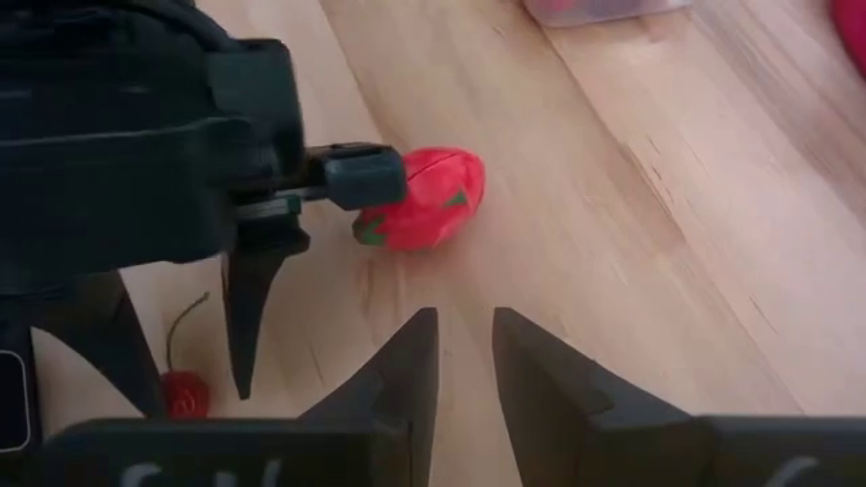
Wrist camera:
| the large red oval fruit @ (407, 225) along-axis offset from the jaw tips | 9.6 centimetres |
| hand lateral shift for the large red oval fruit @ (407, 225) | 2.0 centimetres to the left |
